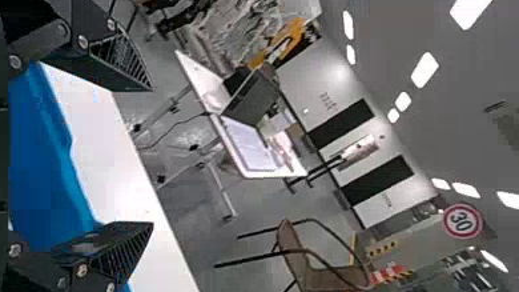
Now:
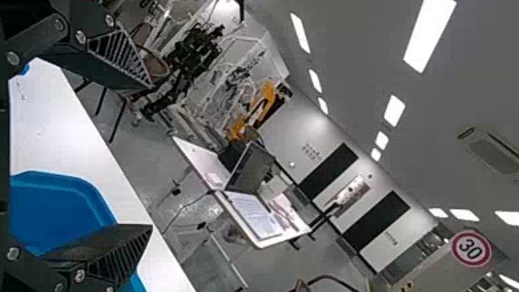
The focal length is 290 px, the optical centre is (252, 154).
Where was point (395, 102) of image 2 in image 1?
[429, 60]
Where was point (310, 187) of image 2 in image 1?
[320, 137]
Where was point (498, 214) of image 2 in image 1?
[499, 194]
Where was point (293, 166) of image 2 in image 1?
[306, 112]
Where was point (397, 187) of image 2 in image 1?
[406, 152]
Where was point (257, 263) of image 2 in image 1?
[250, 196]
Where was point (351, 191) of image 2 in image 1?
[360, 148]
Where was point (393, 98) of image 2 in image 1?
[427, 55]
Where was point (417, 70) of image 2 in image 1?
[462, 26]
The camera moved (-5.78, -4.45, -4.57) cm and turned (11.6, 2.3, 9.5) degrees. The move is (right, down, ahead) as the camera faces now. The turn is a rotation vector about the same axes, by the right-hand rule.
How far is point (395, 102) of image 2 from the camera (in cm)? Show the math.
Same point in image 1: (429, 60)
Lens distortion: small
Corrected for the turn = (429, 60) rotated by (-11.6, -2.3, -9.5) degrees = (393, 98)
Shift in y = 98 - 102 = -4 px, too small to triangulate
Estimated depth: about 458.8 cm
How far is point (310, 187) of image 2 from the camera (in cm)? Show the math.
Same point in image 1: (320, 137)
Lens distortion: small
Corrected for the turn = (320, 137) rotated by (-11.6, -2.3, -9.5) degrees = (309, 186)
Shift in x = 309 - 310 = -1 px, too small to triangulate
Estimated depth: about 819.8 cm
